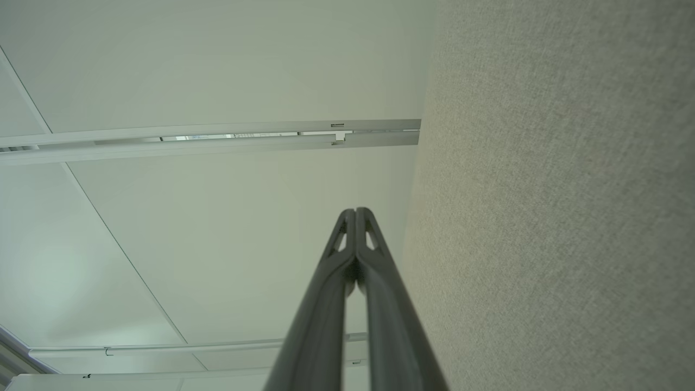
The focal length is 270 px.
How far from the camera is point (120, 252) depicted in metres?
0.844

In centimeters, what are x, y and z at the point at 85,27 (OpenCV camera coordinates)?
(-55.0, -34.9, 52.9)

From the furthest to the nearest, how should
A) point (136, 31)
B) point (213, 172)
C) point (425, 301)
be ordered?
point (213, 172), point (136, 31), point (425, 301)

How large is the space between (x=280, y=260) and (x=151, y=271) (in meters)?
0.445

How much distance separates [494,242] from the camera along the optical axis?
0.689 ft

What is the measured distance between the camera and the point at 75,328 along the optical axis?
1034mm

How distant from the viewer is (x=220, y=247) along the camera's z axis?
0.876 meters

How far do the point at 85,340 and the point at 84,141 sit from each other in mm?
993

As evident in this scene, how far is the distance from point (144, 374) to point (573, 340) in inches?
70.03

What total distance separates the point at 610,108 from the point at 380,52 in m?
0.576

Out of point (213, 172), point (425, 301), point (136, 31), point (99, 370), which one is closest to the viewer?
point (425, 301)

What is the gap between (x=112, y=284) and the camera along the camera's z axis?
3.000 feet

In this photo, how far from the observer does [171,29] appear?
0.549 meters

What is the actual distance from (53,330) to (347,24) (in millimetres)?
1605

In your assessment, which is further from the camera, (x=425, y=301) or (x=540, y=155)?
(x=425, y=301)

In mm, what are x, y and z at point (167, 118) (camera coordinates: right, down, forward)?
(-441, -186, 648)

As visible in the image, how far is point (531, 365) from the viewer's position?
17.6cm

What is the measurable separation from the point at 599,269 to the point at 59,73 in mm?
947

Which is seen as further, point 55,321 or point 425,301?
point 55,321

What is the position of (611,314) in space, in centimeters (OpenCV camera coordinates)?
(12.9, 5.9, 12.4)

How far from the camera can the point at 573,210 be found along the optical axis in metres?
0.142

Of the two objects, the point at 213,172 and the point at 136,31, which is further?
the point at 213,172

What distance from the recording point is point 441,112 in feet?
1.028
